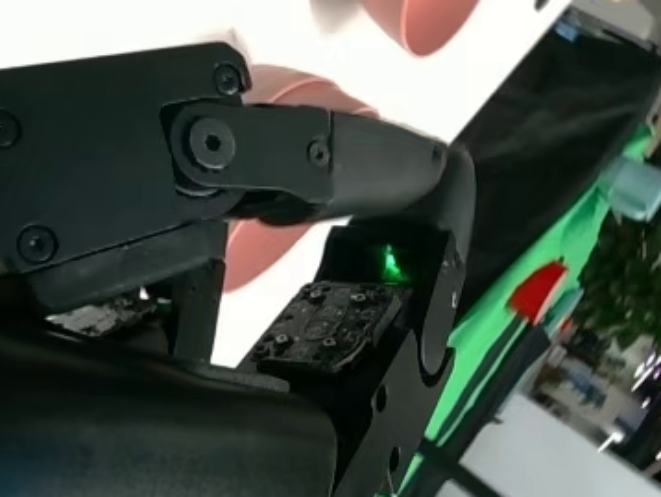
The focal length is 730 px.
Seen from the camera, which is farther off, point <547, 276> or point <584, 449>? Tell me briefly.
Point <584, 449> is further away.
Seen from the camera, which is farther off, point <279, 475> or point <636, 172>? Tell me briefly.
Point <636, 172> is further away.
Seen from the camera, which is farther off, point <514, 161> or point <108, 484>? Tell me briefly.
Point <514, 161> is further away.
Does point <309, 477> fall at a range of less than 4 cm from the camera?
no
